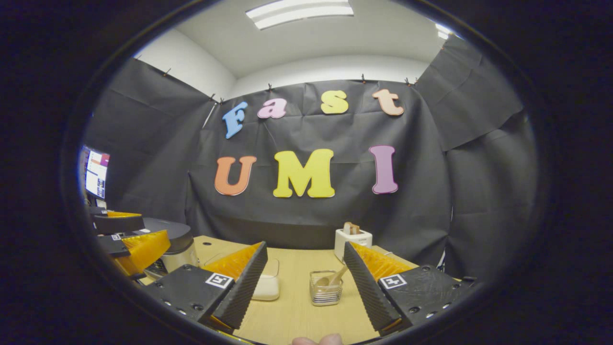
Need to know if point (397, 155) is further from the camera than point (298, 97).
no
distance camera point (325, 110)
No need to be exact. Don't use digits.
ninety-nine centimetres
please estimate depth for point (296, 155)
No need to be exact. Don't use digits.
ninety-five centimetres
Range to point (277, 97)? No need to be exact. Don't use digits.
one hundred fifteen centimetres
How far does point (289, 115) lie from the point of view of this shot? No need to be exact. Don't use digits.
one hundred five centimetres
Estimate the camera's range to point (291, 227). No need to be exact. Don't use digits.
eighty-six centimetres
